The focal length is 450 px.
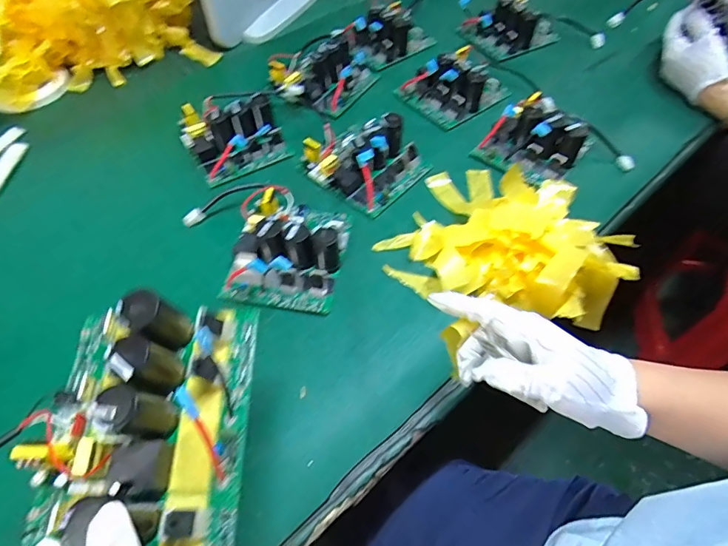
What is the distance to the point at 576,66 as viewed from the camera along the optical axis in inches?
29.82

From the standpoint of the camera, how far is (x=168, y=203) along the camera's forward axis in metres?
0.808

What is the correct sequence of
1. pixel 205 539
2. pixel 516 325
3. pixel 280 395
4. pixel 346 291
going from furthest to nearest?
pixel 346 291 → pixel 280 395 → pixel 516 325 → pixel 205 539

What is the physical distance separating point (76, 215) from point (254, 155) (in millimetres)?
373

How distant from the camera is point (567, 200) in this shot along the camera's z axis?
0.494m

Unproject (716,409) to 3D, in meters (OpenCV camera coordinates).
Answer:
(0.263, 0.102, 0.332)

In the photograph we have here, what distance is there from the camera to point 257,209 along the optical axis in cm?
53.4

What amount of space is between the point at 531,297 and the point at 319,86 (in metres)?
0.444

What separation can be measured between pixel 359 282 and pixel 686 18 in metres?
0.640

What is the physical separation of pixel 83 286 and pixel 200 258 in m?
0.195

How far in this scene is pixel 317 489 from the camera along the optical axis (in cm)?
37.7

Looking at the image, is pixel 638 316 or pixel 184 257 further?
pixel 638 316

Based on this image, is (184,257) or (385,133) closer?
(385,133)

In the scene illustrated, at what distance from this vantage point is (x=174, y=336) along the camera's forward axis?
31.6 centimetres

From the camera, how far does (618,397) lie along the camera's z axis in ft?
1.040

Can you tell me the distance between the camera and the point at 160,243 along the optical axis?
817mm

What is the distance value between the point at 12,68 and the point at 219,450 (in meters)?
0.697

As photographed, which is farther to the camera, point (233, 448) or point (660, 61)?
point (660, 61)

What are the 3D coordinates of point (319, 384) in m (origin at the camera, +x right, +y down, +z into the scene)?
(-0.043, 0.108, 0.430)

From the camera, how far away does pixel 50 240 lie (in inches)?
28.88

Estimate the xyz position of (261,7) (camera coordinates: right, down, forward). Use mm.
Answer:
(-185, -481, 805)

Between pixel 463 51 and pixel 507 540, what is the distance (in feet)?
2.177

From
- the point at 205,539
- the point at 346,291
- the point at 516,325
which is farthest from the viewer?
the point at 346,291
